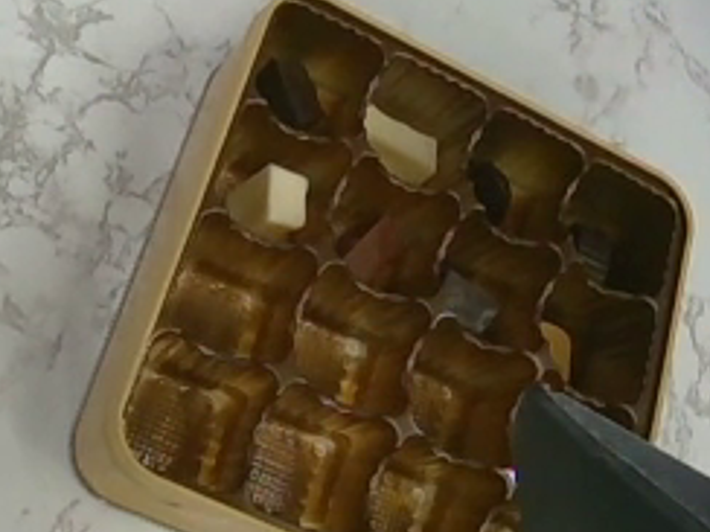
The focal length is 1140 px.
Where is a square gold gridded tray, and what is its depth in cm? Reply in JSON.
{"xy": [292, 411], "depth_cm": 37.2}
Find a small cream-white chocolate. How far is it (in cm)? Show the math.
Location: (408, 155)
Endpoints: (365, 130), (434, 169)
Size in pixels = √((434 − 365)² + (169 − 130)²) = 79 px
Actual size ≈ 2.9 cm
Distance from the camera = focal length × actual size ÷ size in pixels = 1140 × 2.9 ÷ 79 = 41.8 cm
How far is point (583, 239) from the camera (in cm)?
44.0
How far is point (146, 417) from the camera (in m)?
0.381
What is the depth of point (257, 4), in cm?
45.1
